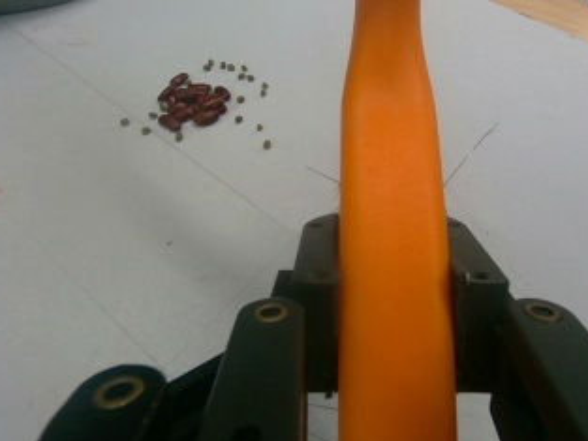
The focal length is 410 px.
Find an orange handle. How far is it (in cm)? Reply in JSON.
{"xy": [397, 376], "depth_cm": 7.6}
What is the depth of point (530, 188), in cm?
25.5
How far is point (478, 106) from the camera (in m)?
0.29
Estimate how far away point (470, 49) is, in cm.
32.8
